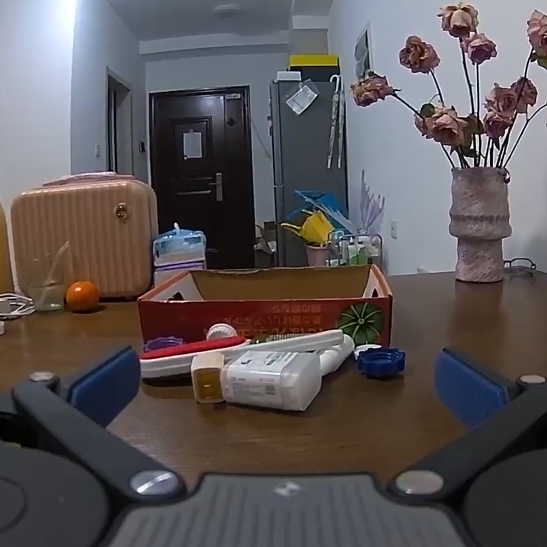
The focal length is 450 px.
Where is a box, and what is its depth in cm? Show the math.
Position in the image: (265, 302)
Opposite edges: (138, 301), (391, 305)
Apparent size = √((391 - 138)² + (305 - 301)²) = 253 px
True size ≈ 32.6 cm
Depth = focal length · true size / apparent size = 450 · 32.6 / 253 = 58.0 cm
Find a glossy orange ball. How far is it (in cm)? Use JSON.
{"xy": [82, 294], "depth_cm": 77.1}
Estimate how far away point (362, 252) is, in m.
2.372
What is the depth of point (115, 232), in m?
0.836
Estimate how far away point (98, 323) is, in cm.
71.0
